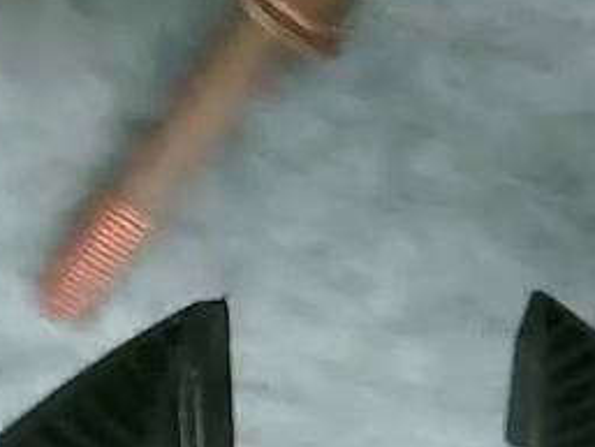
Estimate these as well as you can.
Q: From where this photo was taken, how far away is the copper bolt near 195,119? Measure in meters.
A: 0.166m, roughly.
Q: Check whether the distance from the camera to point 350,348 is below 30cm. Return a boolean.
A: True
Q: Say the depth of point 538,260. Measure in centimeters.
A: Estimated at 18.4cm.
